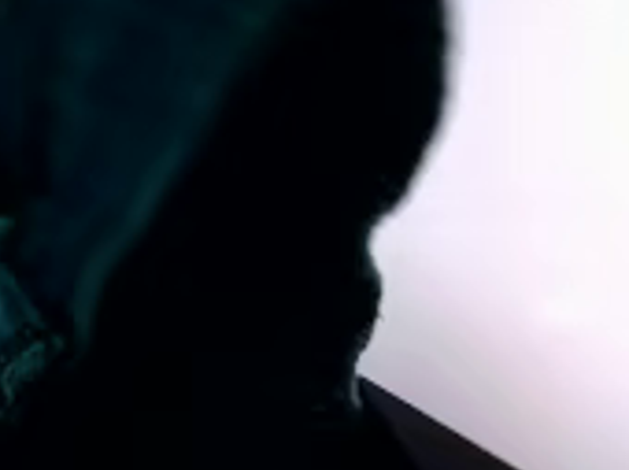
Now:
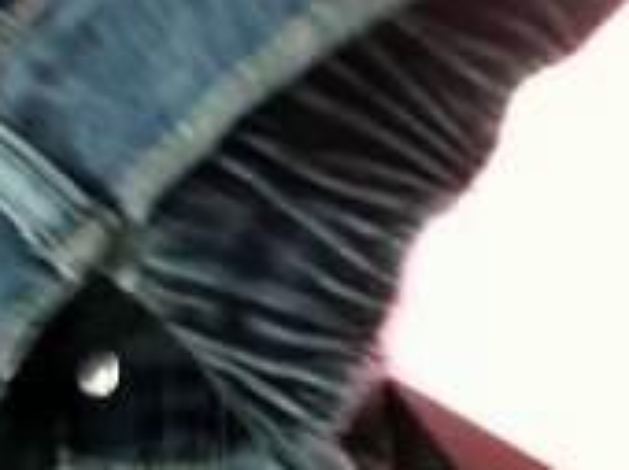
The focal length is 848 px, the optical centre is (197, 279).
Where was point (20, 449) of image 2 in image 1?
on the gripper
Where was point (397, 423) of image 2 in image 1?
on the gripper
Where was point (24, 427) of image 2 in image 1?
on the gripper
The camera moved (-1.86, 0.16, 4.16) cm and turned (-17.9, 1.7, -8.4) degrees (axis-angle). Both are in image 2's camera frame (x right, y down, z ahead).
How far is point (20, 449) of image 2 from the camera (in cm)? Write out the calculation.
In image 1: it moves with the camera, so can't triangulate
Depth ~ 13.8 cm
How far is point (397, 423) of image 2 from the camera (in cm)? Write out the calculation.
In image 1: it moves with the camera, so can't triangulate
Depth ~ 15.3 cm
